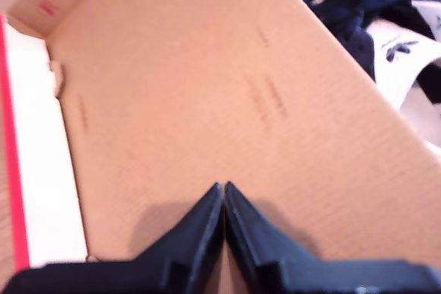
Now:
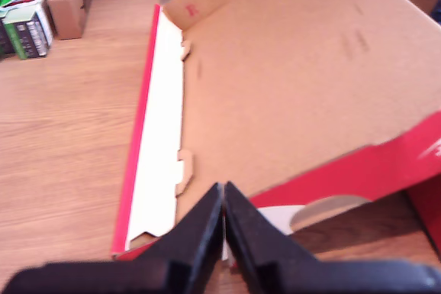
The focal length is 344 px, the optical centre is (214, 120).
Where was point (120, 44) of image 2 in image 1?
out of view
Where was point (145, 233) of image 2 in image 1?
out of view
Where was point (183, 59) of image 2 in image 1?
[57, 96]
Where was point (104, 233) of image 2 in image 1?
out of view
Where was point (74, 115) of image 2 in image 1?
out of view
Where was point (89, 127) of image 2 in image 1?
out of view
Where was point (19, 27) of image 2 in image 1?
out of view
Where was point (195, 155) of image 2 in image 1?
hidden
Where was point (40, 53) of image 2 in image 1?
out of view
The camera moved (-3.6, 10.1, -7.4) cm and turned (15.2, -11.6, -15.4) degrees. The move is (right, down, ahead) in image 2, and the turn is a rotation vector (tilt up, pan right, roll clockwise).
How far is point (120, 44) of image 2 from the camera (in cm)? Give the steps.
Match in image 1: out of view, so can't triangulate
Estimated depth: about 45.6 cm
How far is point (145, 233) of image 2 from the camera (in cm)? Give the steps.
Match in image 1: out of view, so can't triangulate
Estimated depth: about 21.0 cm
